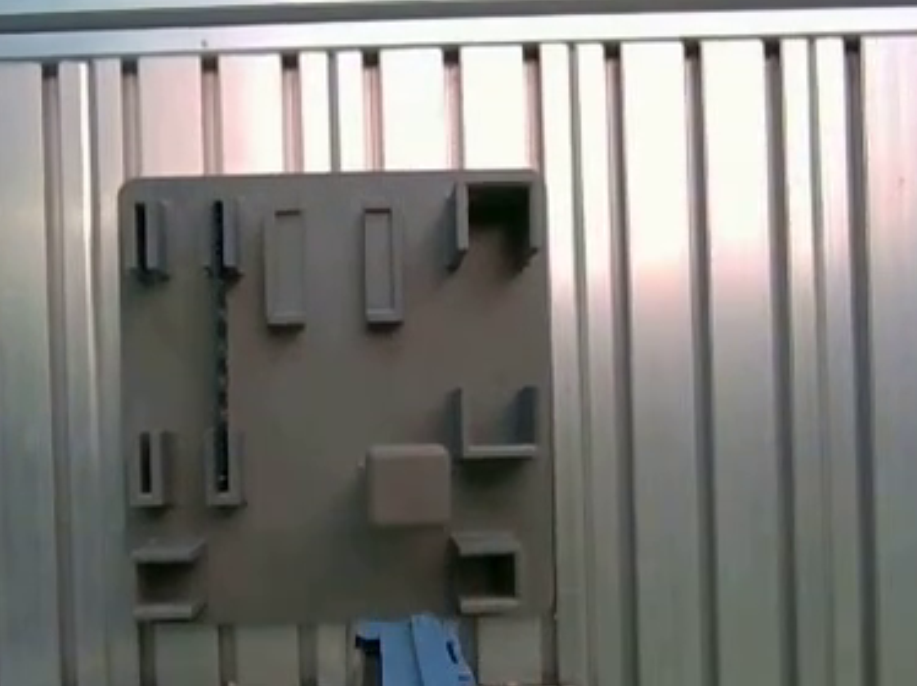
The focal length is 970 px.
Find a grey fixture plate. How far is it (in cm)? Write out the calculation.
Pixel: (334, 358)
Opposite edges: (332, 174), (343, 620)
Size in the image = √((343 − 332)² + (620 − 174)²) = 446 px
Real size ≈ 21.5 cm
Distance from the camera = focal length × real size / size in the image = 970 × 21.5 / 446 = 46.8 cm
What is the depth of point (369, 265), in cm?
45.9
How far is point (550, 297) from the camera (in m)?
0.475
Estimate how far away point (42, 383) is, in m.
0.475
